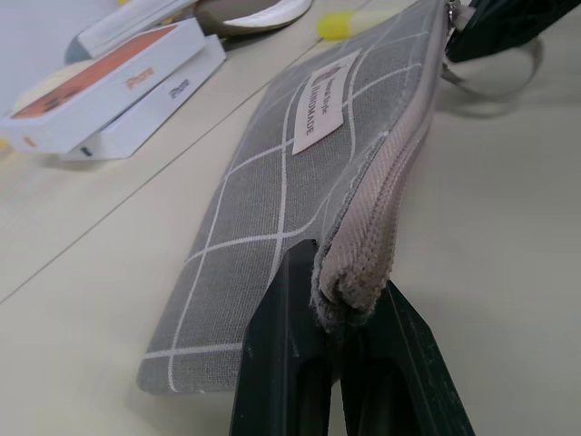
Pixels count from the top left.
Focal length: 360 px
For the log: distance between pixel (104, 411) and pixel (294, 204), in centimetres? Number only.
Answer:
10.0
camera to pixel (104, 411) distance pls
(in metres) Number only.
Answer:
0.127
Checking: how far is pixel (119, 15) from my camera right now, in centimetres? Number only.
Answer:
38.1
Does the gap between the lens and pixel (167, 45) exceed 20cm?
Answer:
Yep.
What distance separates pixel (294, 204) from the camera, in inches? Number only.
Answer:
4.8
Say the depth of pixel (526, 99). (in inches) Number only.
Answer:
6.7
